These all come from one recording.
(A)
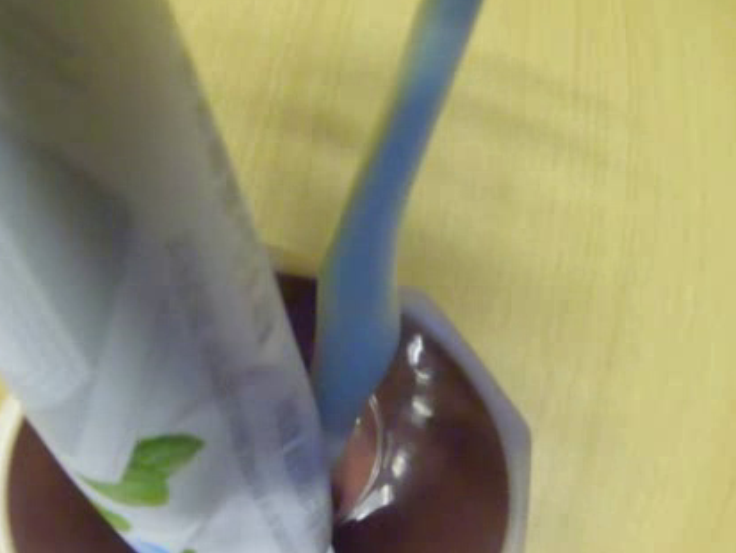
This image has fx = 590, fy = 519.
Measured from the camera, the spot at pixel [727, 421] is 21.0 cm away.
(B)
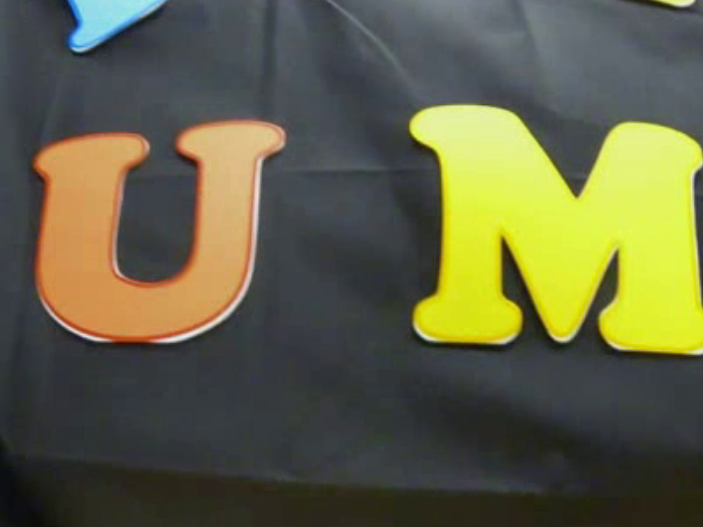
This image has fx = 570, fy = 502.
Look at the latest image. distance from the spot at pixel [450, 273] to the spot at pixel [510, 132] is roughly 20.7 cm
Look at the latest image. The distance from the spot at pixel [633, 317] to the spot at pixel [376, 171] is 33.5 cm.
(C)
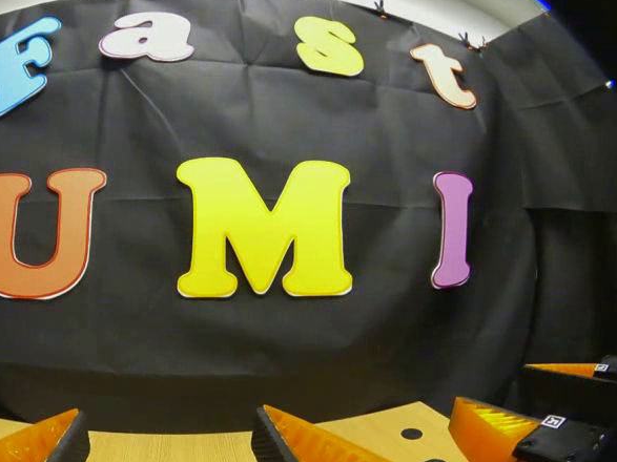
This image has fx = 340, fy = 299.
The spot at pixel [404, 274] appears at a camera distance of 70.6 cm.
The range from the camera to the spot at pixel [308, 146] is 65.1 cm.
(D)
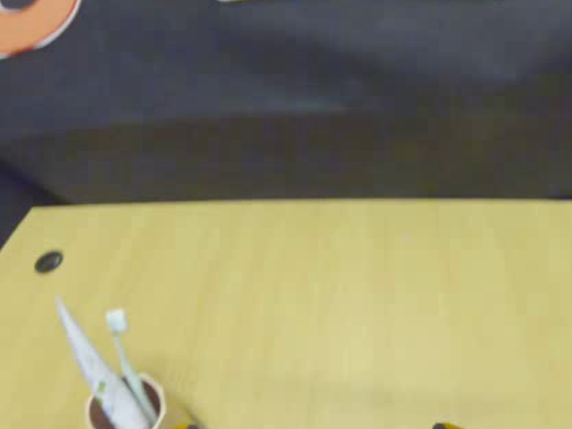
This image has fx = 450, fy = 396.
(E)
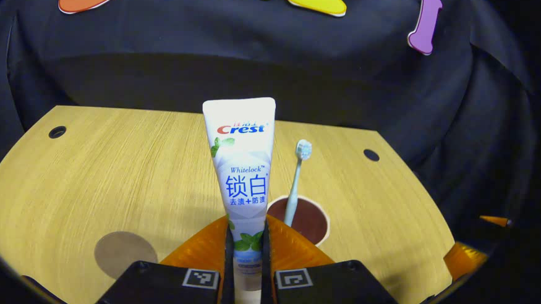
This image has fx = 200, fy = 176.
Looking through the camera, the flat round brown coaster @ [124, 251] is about 18.1 cm away.
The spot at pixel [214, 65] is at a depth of 40.1 cm.
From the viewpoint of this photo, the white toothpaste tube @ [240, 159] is 9.8 cm away.
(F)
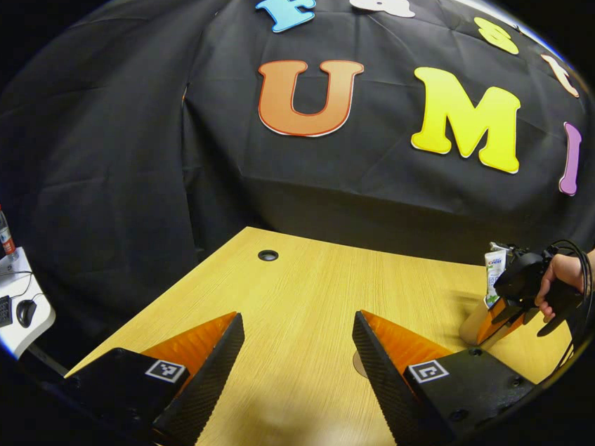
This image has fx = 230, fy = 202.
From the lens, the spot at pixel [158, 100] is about 47.4 cm away.
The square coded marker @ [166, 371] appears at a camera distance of 6.1 cm.
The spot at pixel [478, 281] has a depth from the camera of 48.4 cm.
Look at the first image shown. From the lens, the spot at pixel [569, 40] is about 24.9 cm away.
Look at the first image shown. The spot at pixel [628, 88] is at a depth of 24.4 cm.
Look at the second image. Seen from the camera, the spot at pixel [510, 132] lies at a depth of 62.4 cm.
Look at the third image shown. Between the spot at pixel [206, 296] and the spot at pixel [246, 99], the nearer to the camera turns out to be the spot at pixel [206, 296].
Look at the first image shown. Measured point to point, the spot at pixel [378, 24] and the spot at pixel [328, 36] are 2.5 cm apart.
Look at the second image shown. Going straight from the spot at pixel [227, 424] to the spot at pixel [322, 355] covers 13.0 cm.
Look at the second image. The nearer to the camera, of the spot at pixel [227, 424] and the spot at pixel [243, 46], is the spot at pixel [227, 424].
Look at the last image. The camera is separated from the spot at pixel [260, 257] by 56.0 cm.
